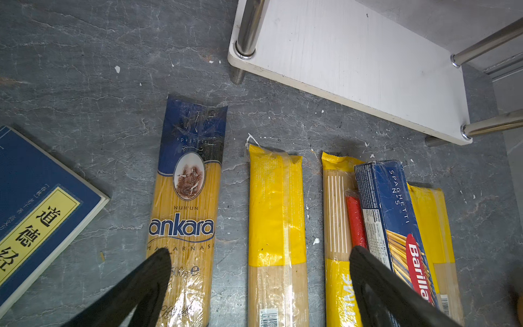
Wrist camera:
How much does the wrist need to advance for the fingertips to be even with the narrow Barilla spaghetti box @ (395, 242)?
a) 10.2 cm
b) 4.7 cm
a
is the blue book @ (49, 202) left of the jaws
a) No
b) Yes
b
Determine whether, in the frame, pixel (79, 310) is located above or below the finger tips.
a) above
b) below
b
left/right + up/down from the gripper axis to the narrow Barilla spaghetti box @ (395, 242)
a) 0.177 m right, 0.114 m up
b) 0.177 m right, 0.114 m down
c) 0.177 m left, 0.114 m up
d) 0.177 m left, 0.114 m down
b
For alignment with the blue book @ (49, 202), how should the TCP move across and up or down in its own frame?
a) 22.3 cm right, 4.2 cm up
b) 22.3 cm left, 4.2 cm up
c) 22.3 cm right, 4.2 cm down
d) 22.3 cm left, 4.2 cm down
d
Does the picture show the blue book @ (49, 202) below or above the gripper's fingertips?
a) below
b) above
b
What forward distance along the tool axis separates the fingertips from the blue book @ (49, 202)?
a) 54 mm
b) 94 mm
b
